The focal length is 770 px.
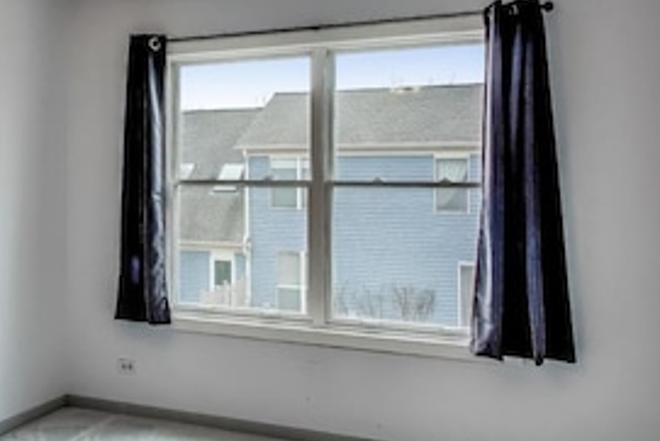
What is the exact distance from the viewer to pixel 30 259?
4.24 metres

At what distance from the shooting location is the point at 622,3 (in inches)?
151

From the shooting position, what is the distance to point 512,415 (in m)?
3.99

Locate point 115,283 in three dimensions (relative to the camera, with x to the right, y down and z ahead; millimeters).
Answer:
(-1311, 389, 4517)

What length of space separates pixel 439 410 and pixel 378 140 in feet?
4.69

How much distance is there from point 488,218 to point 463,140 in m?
0.48

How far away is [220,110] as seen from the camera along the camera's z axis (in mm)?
4507

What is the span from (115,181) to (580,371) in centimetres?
267

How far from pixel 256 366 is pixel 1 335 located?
145 centimetres

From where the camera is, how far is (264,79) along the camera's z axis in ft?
14.5

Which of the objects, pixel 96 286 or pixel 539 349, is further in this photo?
pixel 96 286

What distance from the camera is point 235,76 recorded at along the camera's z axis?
4.48 metres

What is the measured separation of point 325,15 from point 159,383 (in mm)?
2304

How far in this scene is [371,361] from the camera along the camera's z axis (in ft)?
13.7

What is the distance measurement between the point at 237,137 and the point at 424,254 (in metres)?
1.24

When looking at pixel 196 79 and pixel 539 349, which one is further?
pixel 196 79

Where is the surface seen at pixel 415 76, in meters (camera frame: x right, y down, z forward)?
(0.41, -0.75, 4.21)

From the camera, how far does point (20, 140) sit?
163 inches

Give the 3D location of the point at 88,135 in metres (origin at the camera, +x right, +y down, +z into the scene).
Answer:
(-1.49, -0.53, 4.55)

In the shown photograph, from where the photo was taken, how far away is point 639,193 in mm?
3825
